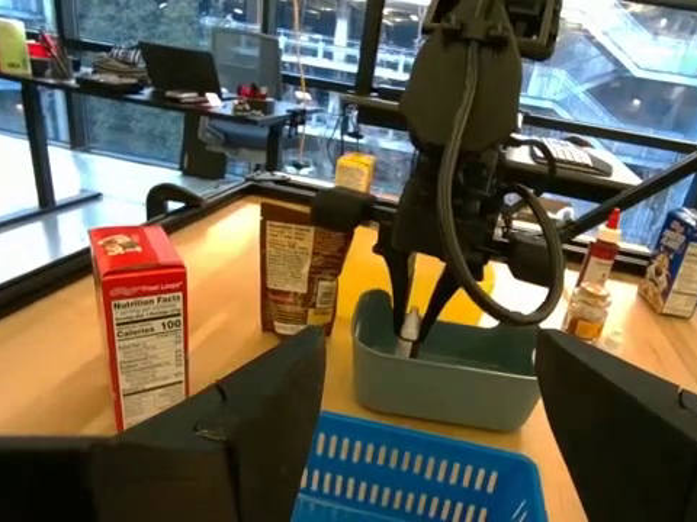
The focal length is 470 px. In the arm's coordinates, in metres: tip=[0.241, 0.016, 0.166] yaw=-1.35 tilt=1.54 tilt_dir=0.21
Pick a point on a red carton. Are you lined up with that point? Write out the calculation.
Red carton: at (141, 284)
Where the gripper would land if it went straight down: below the picture
Offset right in the picture ≈ -0.130 m
Offset up in the picture ≈ 0.131 m
Picture right, in the arm's axes = (cos(yaw), sin(yaw)) = (cos(-1.35), sin(-1.35)) = (0.219, -0.976)
Picture up, in the arm's axes = (-sin(yaw), cos(yaw)) = (0.976, 0.219)
Move = offset right · picture right + offset up · picture up = -0.130 · (0.219, -0.976) + 0.131 · (0.976, 0.219) = (0.099, 0.156) m
Target = tip + move = (0.241, 0.016) + (0.099, 0.156) = (0.340, 0.172) m
Distance to move = √(0.099² + 0.156²) = 0.185 m
Lined up (within 0.02 m)? 0.185 ≥ 0.02, so no
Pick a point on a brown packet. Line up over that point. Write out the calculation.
Brown packet: at (302, 248)
Where the gripper would land if it went straight down: below the picture
Offset right in the picture ≈ -0.065 m
Offset up in the picture ≈ 0.275 m
Picture right, in the arm's axes = (cos(yaw), sin(yaw)) = (cos(-1.35), sin(-1.35)) = (0.219, -0.976)
Picture up, in the arm's axes = (-sin(yaw), cos(yaw)) = (0.976, 0.219)
Move = offset right · picture right + offset up · picture up = -0.065 · (0.219, -0.976) + 0.275 · (0.976, 0.219) = (0.254, 0.124) m
Target = tip + move = (0.241, 0.016) + (0.254, 0.124) = (0.495, 0.140) m
Distance to move = √(0.254² + 0.124²) = 0.283 m
Lined up already (within 0.02 m)? 0.283 ≥ 0.02, so no
